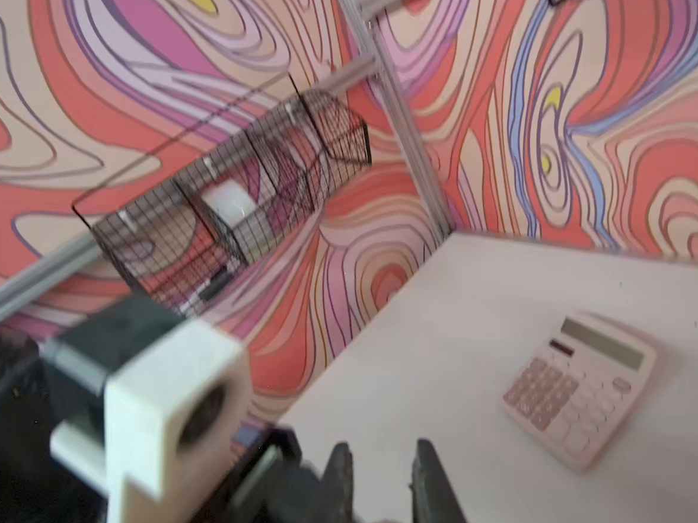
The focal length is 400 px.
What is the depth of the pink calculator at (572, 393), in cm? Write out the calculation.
Physical size ≈ 15.1 cm
Edges: (538, 440), (621, 328)
Size in pixels = √((621 − 538)² + (440 − 328)²) = 139 px
Distance = focal length × physical size ÷ size in pixels = 400 × 15.1 ÷ 139 = 43.5 cm
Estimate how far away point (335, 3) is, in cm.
71.9
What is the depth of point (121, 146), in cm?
54.4
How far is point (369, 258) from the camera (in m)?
0.817
